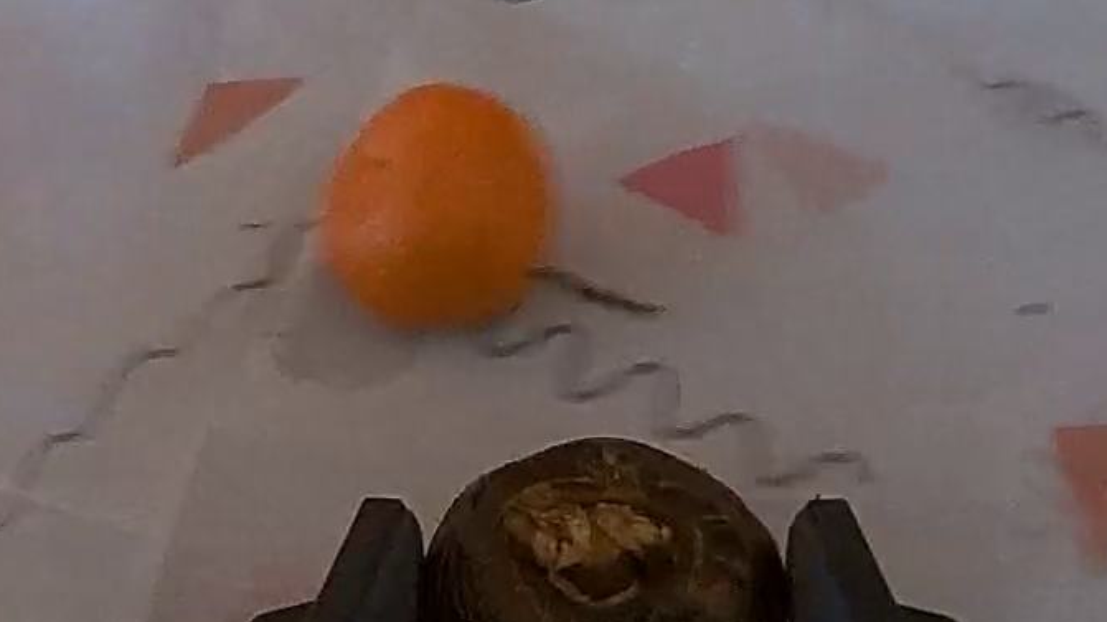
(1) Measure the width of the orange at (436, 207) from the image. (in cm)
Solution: The orange at (436, 207) has a width of 4 cm.
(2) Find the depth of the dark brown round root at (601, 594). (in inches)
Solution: Looking through the camera, the dark brown round root at (601, 594) is about 4 in away.
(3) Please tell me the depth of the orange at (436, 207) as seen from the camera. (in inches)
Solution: The z-distance from the camera to the orange at (436, 207) is 6 in.
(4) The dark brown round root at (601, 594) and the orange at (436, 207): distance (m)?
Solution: The segment joining the dark brown round root at (601, 594) and the orange at (436, 207) has a length of 0.07 m.
